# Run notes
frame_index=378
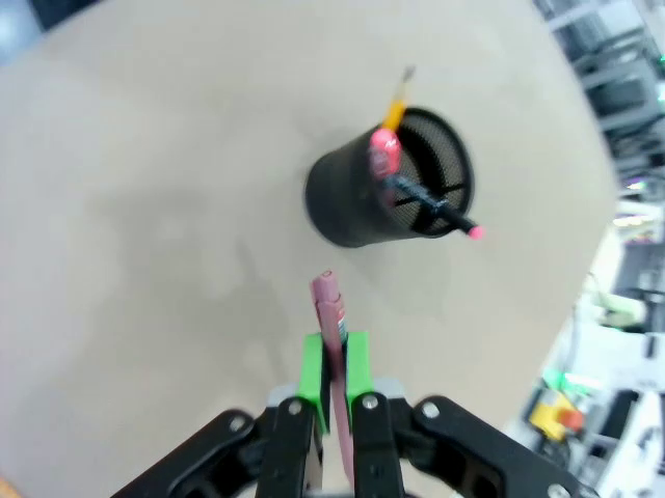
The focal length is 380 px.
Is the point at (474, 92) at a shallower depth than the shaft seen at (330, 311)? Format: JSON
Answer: {"answer": false}
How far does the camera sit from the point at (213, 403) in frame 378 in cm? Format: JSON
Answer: {"answer_cm": 25.4}
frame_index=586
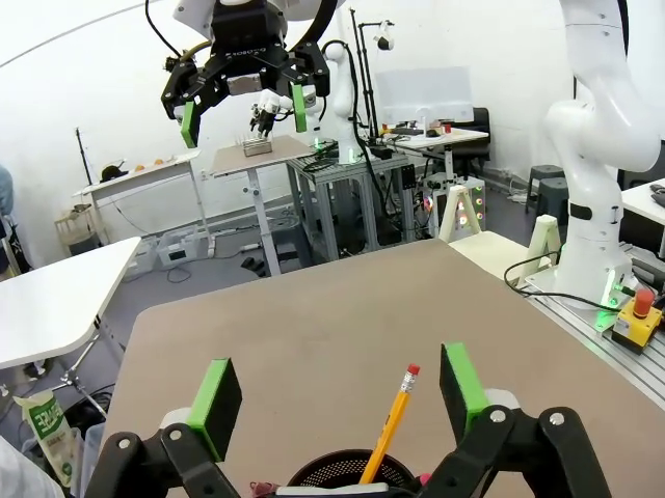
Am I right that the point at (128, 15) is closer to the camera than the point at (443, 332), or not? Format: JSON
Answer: {"answer": false}
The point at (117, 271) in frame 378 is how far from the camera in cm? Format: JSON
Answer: {"answer_cm": 22.9}
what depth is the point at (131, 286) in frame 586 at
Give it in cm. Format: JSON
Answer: {"answer_cm": 293.5}
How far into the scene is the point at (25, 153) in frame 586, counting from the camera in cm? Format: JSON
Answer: {"answer_cm": 288.6}
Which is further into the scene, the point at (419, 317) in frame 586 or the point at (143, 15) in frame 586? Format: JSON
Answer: {"answer": "point at (143, 15) in frame 586"}
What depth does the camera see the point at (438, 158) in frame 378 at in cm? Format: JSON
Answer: {"answer_cm": 25.0}
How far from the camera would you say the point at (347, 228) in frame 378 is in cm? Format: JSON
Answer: {"answer_cm": 26.5}
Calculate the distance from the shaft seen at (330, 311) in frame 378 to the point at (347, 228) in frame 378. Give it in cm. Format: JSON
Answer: {"answer_cm": 13.7}
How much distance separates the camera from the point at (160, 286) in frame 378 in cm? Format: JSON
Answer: {"answer_cm": 24.2}
